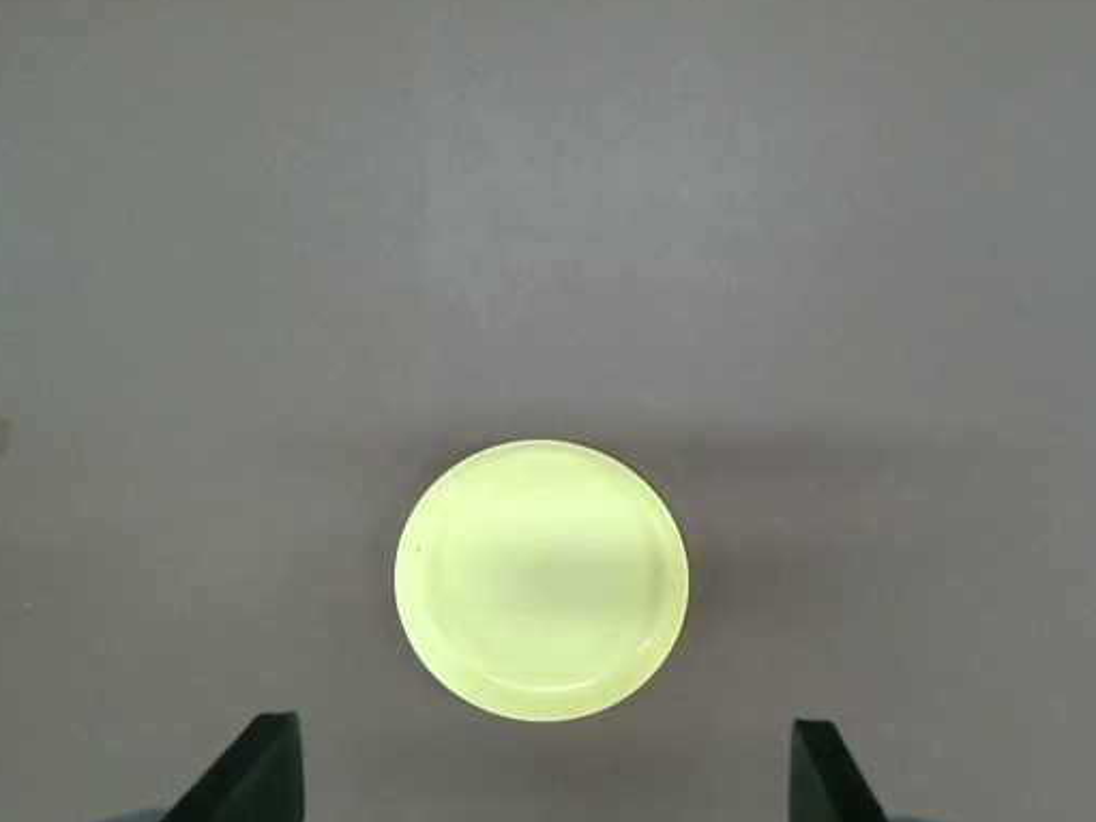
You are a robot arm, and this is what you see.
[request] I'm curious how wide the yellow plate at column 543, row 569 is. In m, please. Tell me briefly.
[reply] The yellow plate at column 543, row 569 is roughly 0.184 m across.
